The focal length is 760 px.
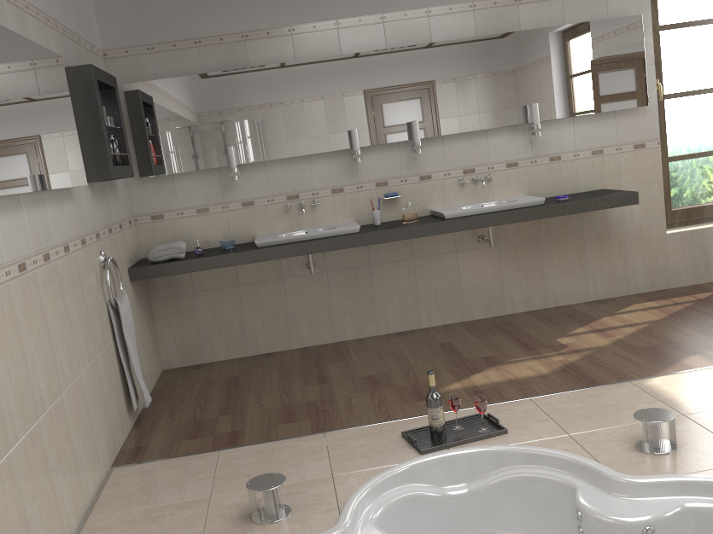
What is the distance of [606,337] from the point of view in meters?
4.48

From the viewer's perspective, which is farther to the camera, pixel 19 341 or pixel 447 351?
pixel 447 351

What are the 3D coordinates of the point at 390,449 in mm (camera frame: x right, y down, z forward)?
(148, 788, 3262)

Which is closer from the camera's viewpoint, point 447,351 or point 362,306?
point 447,351

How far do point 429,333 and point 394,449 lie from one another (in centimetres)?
194

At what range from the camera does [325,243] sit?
465cm

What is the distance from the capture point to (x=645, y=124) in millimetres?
5278

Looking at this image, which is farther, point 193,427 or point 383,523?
point 193,427

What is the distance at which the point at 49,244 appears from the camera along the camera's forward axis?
10.3 feet

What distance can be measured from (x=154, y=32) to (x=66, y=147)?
1.83 m

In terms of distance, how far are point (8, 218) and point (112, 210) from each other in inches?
67.2

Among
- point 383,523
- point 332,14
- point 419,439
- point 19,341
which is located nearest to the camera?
point 19,341

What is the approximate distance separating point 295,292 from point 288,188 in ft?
2.31

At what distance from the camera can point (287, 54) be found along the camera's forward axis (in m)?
4.96

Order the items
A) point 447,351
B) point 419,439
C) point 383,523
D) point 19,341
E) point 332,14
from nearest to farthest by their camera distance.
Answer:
point 19,341 < point 383,523 < point 419,439 < point 447,351 < point 332,14

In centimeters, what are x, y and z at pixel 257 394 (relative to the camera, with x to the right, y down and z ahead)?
(-57, 73, 430)

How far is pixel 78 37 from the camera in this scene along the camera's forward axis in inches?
166

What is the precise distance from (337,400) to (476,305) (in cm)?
168

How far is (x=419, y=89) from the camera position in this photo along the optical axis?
5.00 meters

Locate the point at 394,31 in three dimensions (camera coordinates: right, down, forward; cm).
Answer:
(25, -155, 501)

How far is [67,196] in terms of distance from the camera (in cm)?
351

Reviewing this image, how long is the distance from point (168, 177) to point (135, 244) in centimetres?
49

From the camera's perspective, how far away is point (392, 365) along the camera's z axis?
4.51 metres
